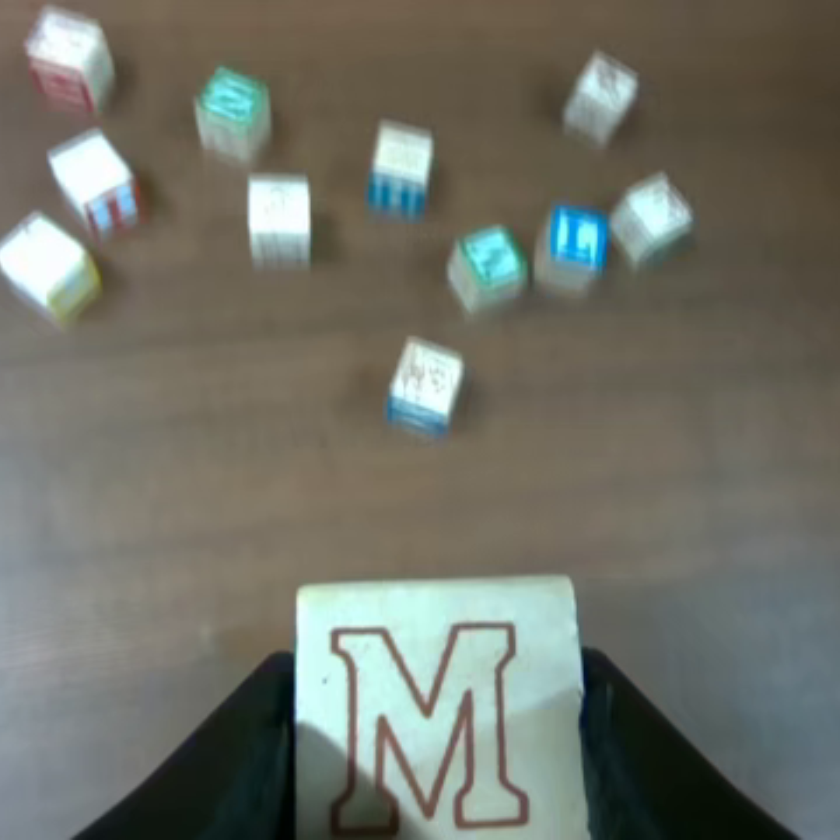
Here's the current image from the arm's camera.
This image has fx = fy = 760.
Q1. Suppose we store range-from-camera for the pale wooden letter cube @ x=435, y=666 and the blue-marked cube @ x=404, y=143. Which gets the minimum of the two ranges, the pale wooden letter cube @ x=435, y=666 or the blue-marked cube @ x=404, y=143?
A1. The pale wooden letter cube

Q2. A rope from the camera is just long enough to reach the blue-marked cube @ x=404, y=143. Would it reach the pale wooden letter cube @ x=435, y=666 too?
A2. Yes

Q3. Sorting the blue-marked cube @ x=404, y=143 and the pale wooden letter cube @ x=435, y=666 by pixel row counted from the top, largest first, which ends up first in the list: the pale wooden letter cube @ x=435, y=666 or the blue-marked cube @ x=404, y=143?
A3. The pale wooden letter cube

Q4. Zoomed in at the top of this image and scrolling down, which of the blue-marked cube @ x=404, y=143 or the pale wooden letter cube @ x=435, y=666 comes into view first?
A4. The blue-marked cube

